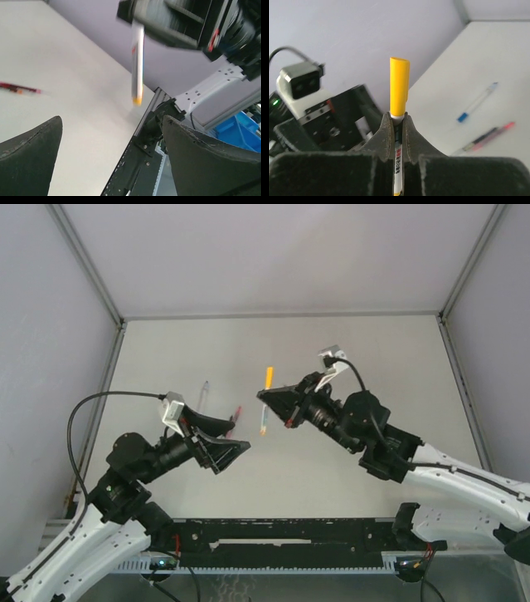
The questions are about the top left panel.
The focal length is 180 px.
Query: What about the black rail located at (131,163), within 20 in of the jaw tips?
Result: Yes.
